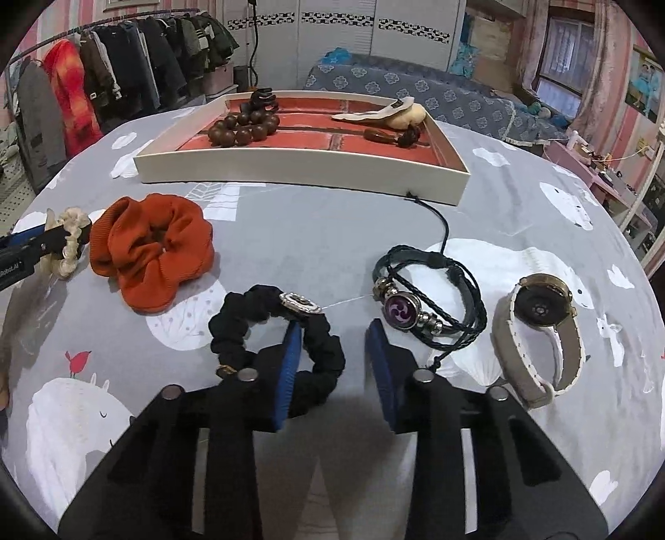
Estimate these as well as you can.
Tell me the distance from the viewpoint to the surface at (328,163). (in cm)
It's 19.4 cm away.

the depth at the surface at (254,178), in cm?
The camera is 21.1 cm from the surface at (254,178).

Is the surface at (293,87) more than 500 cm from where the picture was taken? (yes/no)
no

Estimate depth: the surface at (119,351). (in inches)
Somewhere near 4.2 in.

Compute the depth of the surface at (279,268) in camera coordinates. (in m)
0.154 m, roughly.

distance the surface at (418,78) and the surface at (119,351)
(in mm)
1602 mm

